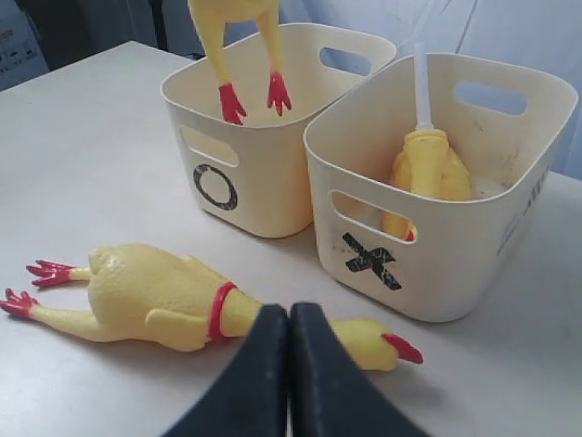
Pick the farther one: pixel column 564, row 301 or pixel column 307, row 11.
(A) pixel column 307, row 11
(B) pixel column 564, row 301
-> A
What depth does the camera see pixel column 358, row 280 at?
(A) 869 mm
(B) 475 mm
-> B
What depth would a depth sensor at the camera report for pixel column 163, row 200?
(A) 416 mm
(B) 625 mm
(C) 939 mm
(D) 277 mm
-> B
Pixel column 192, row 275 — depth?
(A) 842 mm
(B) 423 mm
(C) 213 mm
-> B
